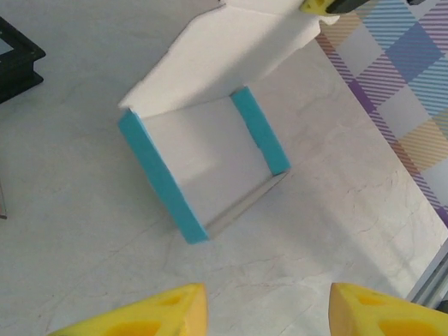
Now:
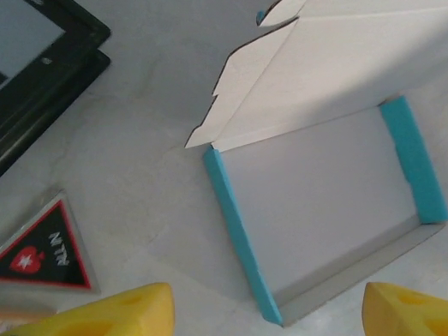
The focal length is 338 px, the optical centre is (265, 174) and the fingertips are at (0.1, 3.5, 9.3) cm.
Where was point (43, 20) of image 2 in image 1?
[0, 41]
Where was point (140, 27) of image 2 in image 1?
[69, 65]
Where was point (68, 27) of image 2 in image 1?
[16, 47]
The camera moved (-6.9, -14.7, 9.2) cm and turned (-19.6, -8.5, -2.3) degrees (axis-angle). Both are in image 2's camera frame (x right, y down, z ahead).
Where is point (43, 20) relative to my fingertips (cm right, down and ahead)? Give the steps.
In image 1: (0, 41)
Lens distortion: small
Corrected for the turn = (0, 41) rotated by (19.6, 8.5, 2.3) degrees = (35, -106)
Disparity in y = -106 - 20 = -126 px
Pixels from centre = -106 - 174 = -280 px
Depth = (focal length · move down - pixels from centre · move ahead) / disparity = (338 · (-14.7) - (-280) · 9.2) / (-126) = (-4968.6 - (-2576)) / (-126) = -2392.6 / (-126) = 19.0 cm
Right of the camera ≈ -12.7 cm
Down from the camera ≈ -8.8 cm
Offset = (right, down, depth) - fingertips = (-12.7, -8.8, 19.0) - (0.1, 3.5, 9.3) = (-12.8, -12.3, 9.7) cm
Would closing now pinch that exact spot? no
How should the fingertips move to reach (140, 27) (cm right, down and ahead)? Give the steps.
In image 1: (69, 65)
Lens distortion: small
Corrected for the turn = (69, 65) rotated by (19.6, 8.5, 2.3) degrees = (109, -78)
Disparity in y = -78 - 27 = -105 px
Pixels from centre = -78 - 174 = -252 px
Depth = (focal length · move down - pixels from centre · move ahead) / disparity = (338 · (-14.7) - (-252) · 9.2) / (-105) = (-4968.6 - (-2318.4)) / (-105) = -2650.2 / (-105) = 25.2 cm
Right of the camera ≈ -9.4 cm
Down from the camera ≈ -11.1 cm
Offset = (right, down, depth) - fingertips = (-9.4, -11.1, 25.2) - (0.1, 3.5, 9.3) = (-9.5, -14.6, 15.9) cm
Would closing now pinch that exact spot? no
